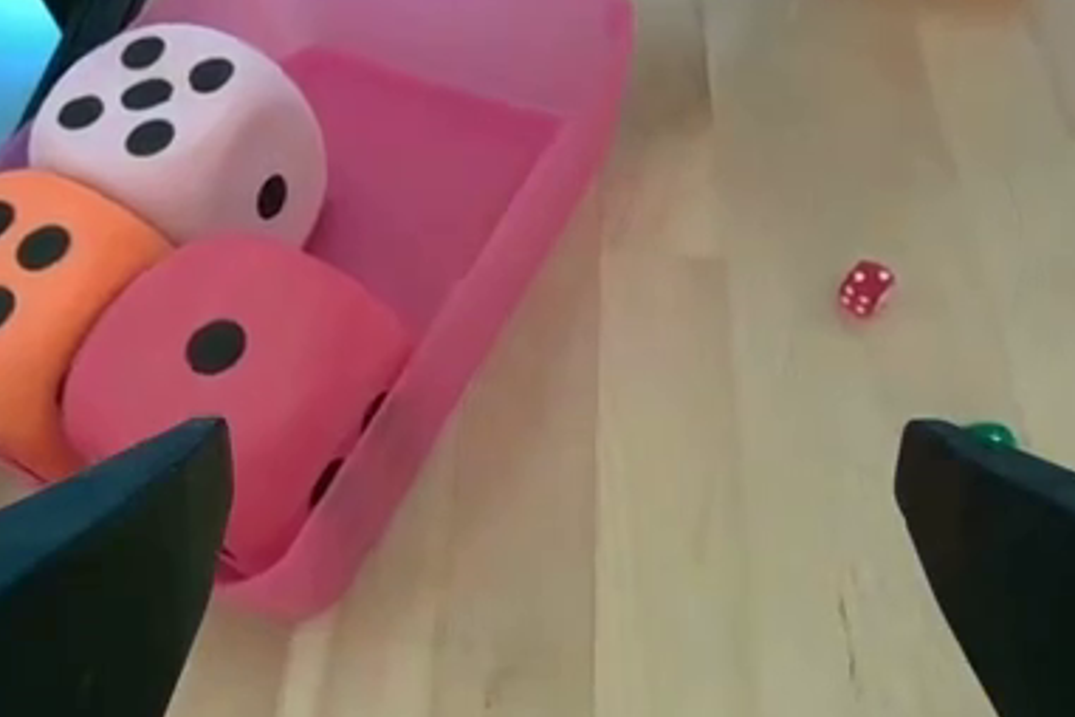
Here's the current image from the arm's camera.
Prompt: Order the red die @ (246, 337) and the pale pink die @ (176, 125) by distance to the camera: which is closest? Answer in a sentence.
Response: Checking the red die @ (246, 337) against the pale pink die @ (176, 125), the one with less depth is the red die.

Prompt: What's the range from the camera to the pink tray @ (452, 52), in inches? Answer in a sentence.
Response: The distance from the camera to the pink tray @ (452, 52) comes out to 15.5 inches.

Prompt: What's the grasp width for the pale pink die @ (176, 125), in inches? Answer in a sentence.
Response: The real-world width of the pale pink die @ (176, 125) is close to 3.8 inches.

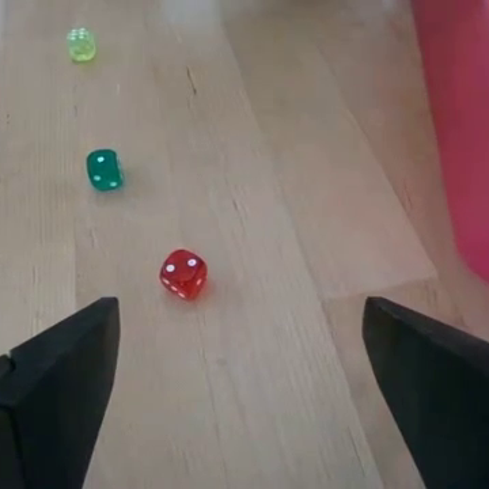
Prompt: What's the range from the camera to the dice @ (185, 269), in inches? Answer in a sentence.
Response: The distance from the camera to the dice @ (185, 269) comes out to 6.5 inches.

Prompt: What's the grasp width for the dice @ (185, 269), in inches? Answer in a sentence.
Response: The real-world width of the dice @ (185, 269) is close to 0.7 inches.

